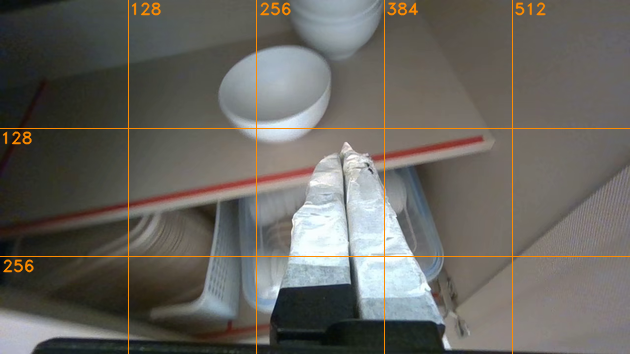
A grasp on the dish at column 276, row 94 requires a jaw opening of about 118mm.
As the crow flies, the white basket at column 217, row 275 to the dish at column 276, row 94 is 360mm.
